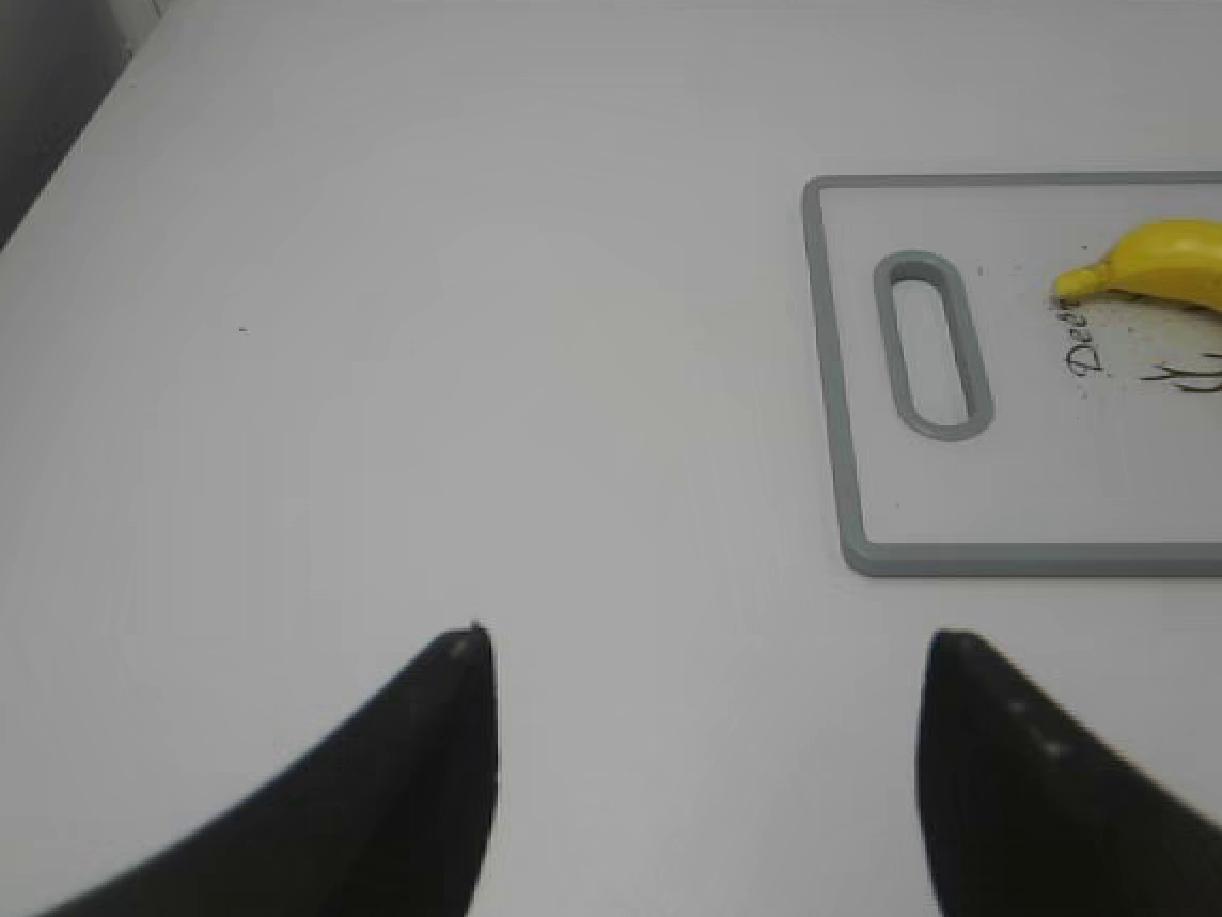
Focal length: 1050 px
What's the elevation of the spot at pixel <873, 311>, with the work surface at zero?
0.0 cm
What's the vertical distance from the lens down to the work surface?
32.9 cm
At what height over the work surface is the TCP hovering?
21.6 cm
